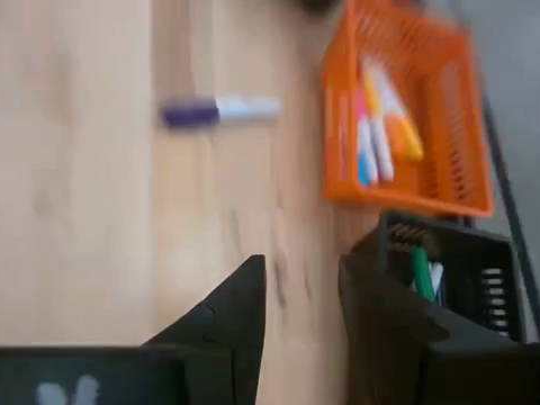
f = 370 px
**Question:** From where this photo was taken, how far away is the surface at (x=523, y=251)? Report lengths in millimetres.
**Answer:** About 1601 millimetres.

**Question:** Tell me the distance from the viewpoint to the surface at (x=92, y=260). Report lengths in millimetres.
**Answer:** About 198 millimetres.

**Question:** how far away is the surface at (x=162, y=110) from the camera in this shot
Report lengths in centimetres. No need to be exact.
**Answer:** About 24 centimetres.

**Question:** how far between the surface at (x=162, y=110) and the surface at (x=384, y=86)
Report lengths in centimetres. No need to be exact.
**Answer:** About 18 centimetres.

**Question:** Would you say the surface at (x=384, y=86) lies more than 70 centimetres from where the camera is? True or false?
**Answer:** False.

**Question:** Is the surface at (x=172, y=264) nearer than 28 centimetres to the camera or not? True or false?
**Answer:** True.

